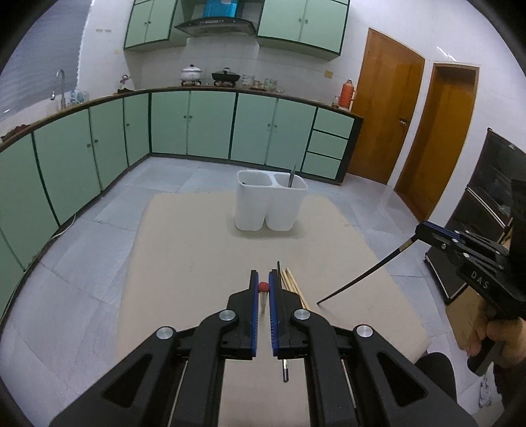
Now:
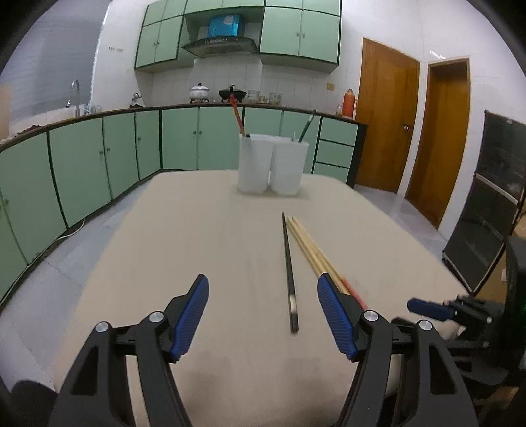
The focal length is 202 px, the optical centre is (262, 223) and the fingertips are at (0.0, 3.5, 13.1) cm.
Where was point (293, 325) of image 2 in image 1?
[285, 377]
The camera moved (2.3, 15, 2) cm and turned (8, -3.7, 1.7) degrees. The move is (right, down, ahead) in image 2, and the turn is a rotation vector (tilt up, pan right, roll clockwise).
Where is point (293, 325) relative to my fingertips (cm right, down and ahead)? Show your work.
Match in image 1: (285, 377)
Lens distortion: too large to triangulate
Depth ≈ 17.1 cm
Right of the camera ≈ 2.9 cm
Down from the camera ≈ 9.5 cm
From the fingertips = (right, down, depth) − fingertips = (2.9, 9.5, 17.1) − (0.0, 3.5, 13.1) = (2.9, 6.0, 4.0) cm
If I closed now, would that point be between the fingertips? no
